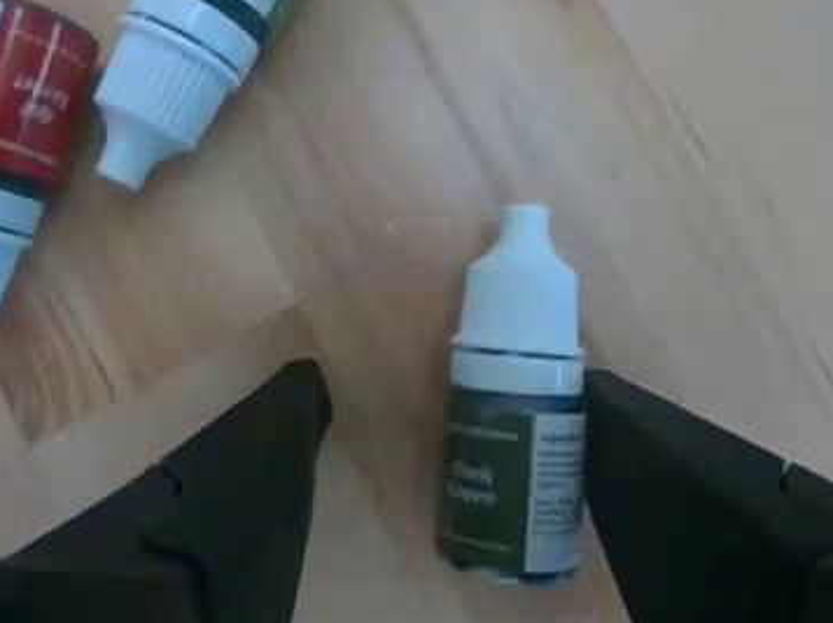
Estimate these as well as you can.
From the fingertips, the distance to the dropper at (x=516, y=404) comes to 0.02 metres.
